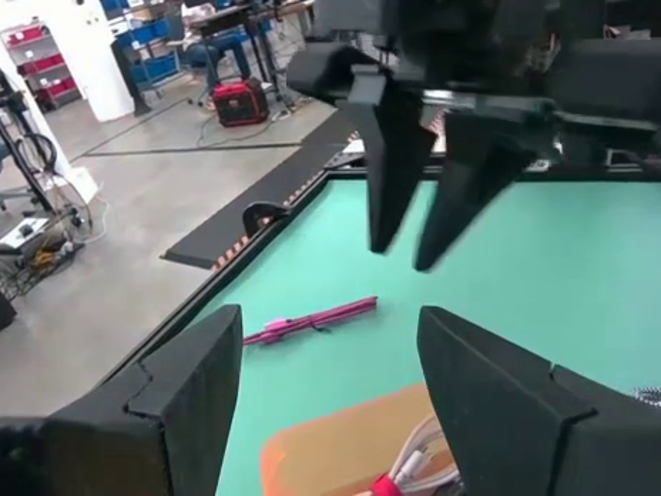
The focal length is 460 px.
**What is the remaining forward travel for the fingers to reach the tray at (322,448)?
Options: 10.9 inches | 6.6 inches | 18.2 inches | 4.0 inches**
6.6 inches

**Which vertical way does the arm shift, in its camera's picture, to aim straight at the tray at (322,448)?
Options: up | down**
down

